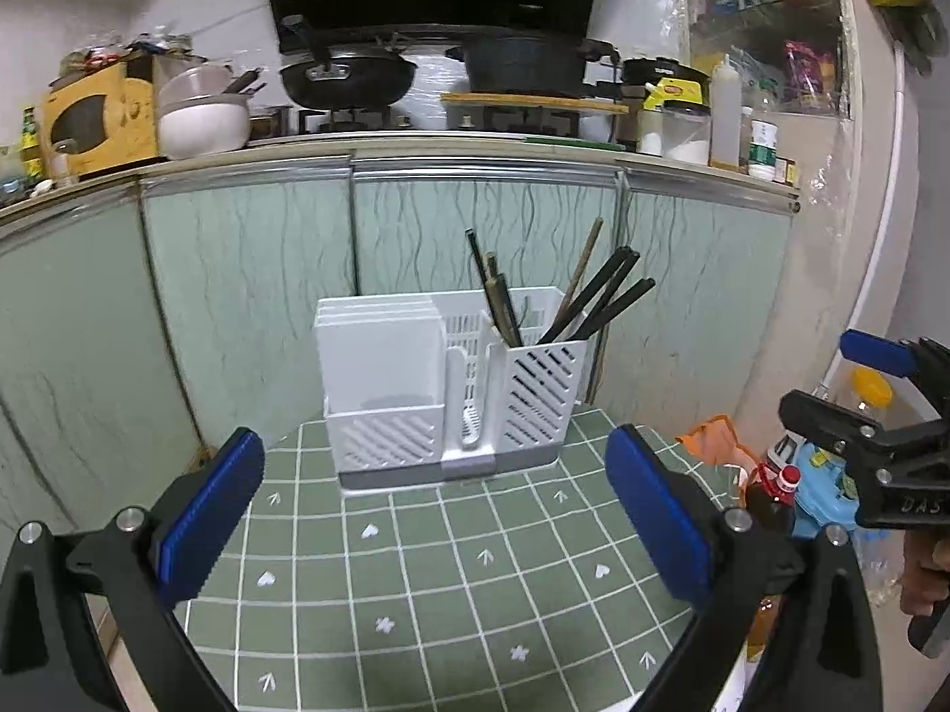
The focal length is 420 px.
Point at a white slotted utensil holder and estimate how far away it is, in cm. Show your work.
Position in the image: (501, 412)
Edges: (325, 395), (584, 377)
Span in pixels = √((584 − 325)² + (395 − 377)²) = 260 px
Physical span ≈ 24.2 cm
Depth = focal length × physical span ÷ span in pixels = 420 × 24.2 ÷ 260 = 39.1 cm
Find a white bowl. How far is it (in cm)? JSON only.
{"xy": [209, 126], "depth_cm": 60.8}
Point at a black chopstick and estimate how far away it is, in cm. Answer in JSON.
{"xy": [602, 318], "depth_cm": 34.0}
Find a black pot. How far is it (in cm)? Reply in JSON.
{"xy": [501, 62], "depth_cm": 75.4}
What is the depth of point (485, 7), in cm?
88.6
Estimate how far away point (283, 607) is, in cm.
26.6
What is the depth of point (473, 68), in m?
0.81
